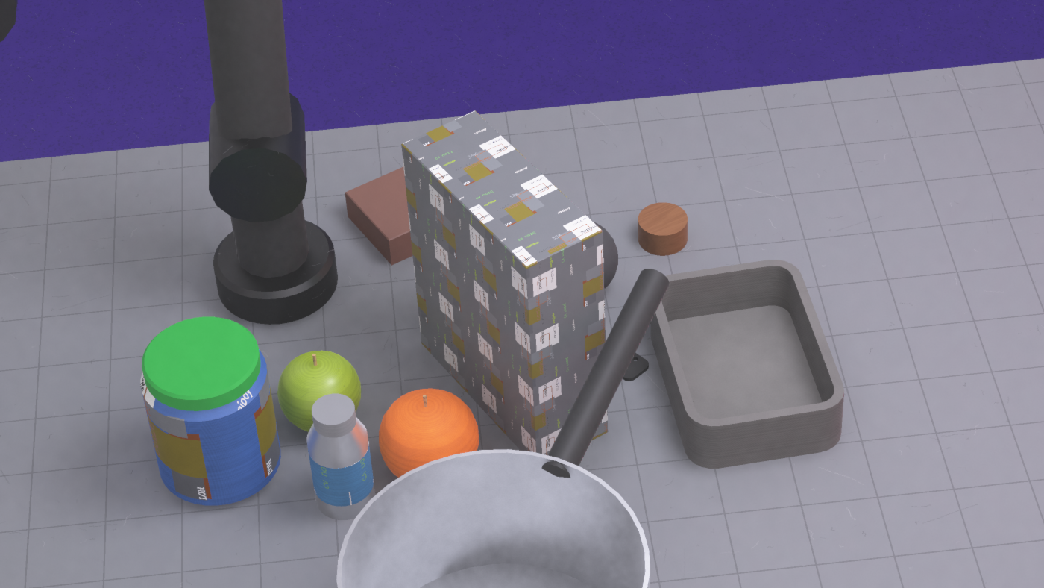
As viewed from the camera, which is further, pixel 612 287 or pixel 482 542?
pixel 612 287

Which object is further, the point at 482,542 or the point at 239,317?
the point at 239,317

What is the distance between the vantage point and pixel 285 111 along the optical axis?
5.718 feet

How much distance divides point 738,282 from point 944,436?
7.82 inches

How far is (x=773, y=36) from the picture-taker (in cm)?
361.8

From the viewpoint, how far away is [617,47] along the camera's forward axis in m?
3.616

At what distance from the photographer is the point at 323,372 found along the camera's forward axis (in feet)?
5.676

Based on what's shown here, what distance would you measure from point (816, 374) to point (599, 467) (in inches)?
7.07

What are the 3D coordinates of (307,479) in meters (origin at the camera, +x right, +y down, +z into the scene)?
(-0.156, 0.135, 1.730)

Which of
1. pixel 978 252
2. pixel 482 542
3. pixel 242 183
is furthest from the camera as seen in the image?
pixel 978 252

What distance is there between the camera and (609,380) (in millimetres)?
1614

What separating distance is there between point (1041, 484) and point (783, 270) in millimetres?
256

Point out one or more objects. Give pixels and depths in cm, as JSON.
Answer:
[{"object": "jar", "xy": [210, 411], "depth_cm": 164.7}, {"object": "cylinder", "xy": [662, 229], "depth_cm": 187.6}]

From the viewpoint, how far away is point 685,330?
5.970 feet

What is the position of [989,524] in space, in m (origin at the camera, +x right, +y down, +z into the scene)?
(0.329, 0.162, 1.672)

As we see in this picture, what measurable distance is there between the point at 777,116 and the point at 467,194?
44.8 cm

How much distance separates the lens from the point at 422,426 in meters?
1.676

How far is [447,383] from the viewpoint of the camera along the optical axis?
1.794 meters
